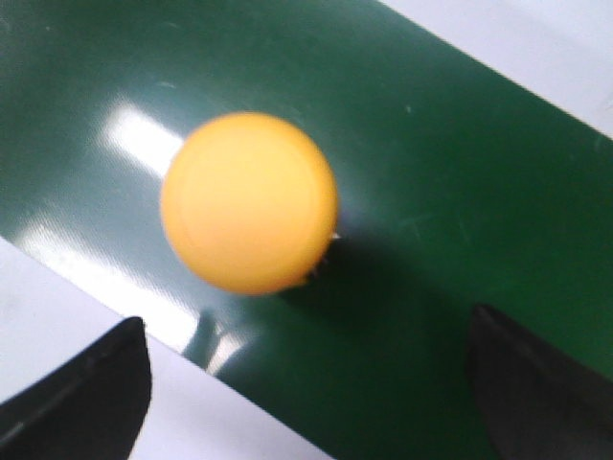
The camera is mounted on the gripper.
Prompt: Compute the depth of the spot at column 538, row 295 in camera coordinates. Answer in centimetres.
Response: ~17.1 cm.

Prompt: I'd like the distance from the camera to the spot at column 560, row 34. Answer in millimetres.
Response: ~252 mm.

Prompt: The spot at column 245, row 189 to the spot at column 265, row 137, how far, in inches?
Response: ~0.4 in.

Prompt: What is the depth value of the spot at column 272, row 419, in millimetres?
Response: ~237 mm.

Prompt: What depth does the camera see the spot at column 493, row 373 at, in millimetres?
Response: ~102 mm.

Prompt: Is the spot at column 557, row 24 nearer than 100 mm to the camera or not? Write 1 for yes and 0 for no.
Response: 0

